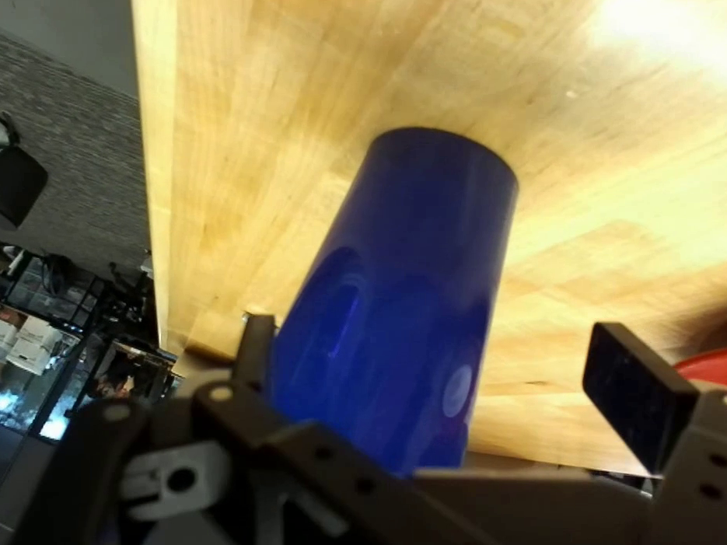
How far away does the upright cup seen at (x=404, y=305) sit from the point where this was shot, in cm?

18.1 centimeters

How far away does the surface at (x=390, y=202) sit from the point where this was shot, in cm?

20.2 centimeters

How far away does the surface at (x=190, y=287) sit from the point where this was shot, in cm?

61.6 centimeters

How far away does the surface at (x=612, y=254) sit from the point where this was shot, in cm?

25.3 centimeters

